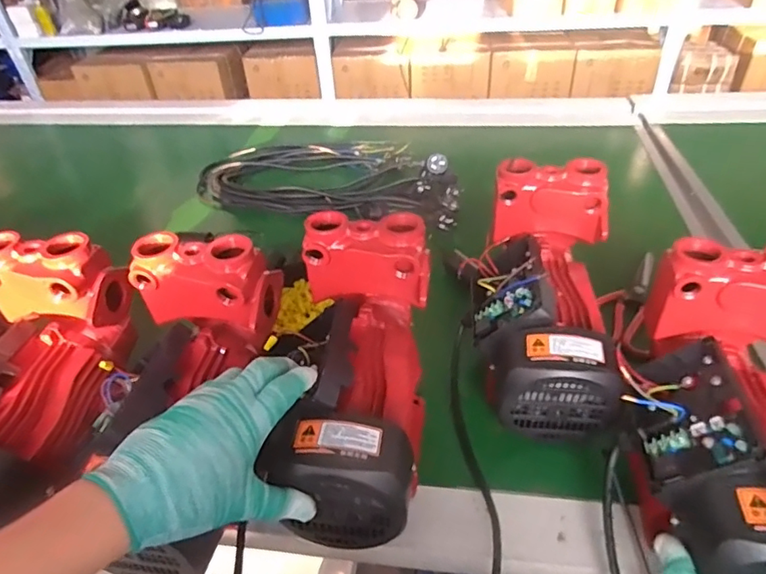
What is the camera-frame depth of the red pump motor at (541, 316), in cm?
56.6
